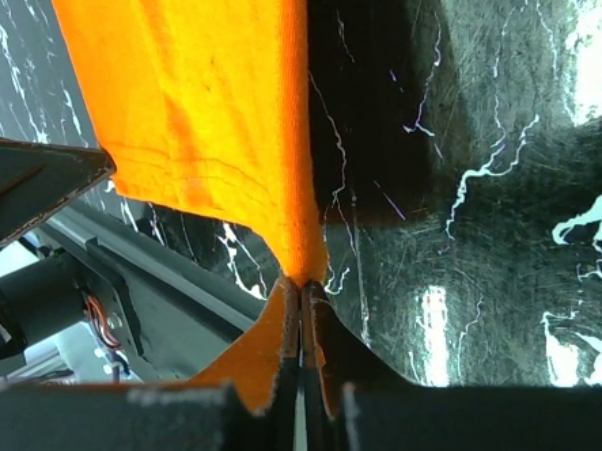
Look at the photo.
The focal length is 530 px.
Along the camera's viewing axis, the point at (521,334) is 0.140 m out.
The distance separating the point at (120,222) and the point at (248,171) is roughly 0.185 m.
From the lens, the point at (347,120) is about 0.158 m away.
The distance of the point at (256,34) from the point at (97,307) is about 0.338 m.
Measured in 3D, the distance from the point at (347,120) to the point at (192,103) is 0.080 m.
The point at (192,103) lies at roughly 0.212 m from the camera.
